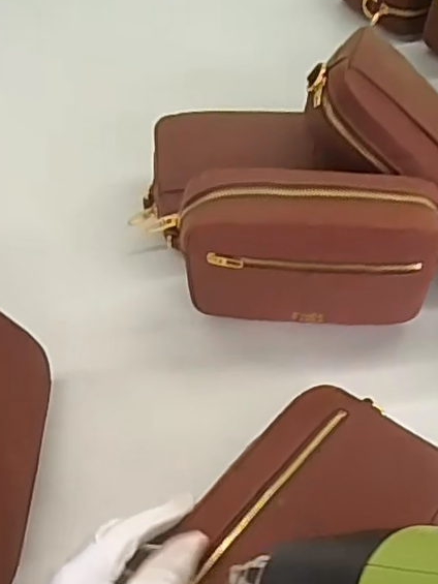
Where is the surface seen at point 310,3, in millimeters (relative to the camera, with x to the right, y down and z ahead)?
(111, -339, 809)

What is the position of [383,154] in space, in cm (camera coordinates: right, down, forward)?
(12.3, -10.1, 48.5)

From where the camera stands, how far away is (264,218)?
1.438 ft

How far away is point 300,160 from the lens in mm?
535

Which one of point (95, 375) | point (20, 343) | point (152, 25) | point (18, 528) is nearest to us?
point (18, 528)

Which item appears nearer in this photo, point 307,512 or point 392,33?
point 307,512

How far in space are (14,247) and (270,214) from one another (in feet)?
1.424

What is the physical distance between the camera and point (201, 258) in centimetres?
47.2

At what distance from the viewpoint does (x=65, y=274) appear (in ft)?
2.503

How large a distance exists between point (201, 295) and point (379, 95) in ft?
0.647

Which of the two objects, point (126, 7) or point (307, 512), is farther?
point (126, 7)

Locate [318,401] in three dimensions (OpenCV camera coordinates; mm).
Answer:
(67, 74, 421)

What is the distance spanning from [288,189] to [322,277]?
0.222 feet

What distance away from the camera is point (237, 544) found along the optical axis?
1.198 feet

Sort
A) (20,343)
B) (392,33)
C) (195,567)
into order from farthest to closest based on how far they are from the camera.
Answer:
(392,33) → (20,343) → (195,567)

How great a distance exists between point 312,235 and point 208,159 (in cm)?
14.9

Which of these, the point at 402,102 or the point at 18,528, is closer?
the point at 18,528

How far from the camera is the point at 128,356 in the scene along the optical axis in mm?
555

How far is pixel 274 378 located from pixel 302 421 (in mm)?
127

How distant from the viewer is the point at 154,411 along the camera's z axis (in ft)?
1.713

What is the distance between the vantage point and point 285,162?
53.8 cm

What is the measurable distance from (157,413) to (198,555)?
0.597 feet

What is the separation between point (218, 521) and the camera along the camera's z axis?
37.2 cm
